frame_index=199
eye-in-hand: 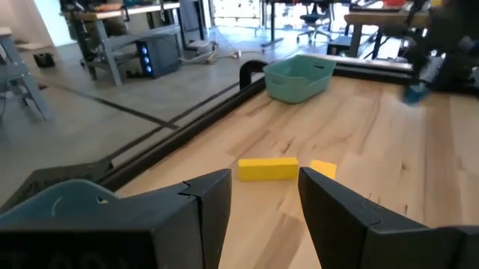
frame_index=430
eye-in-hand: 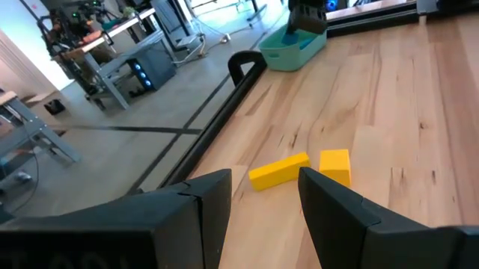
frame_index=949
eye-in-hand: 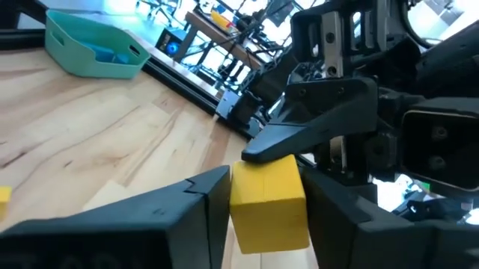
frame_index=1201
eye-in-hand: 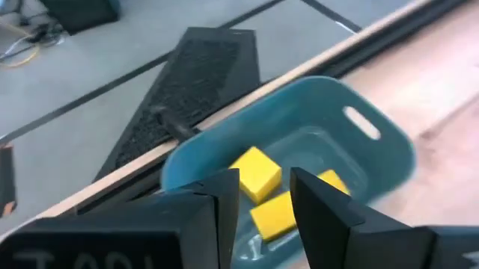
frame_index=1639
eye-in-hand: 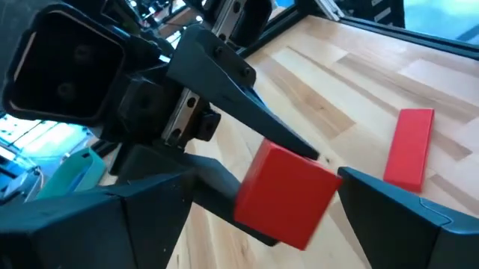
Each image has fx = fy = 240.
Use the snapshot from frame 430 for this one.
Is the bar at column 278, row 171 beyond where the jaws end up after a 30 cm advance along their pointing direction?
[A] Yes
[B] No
[B]
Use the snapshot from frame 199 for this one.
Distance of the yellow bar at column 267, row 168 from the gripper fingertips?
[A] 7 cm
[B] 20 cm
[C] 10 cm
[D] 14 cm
[B]
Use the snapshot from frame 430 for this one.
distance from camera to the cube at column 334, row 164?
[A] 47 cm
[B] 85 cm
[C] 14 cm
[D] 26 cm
[D]
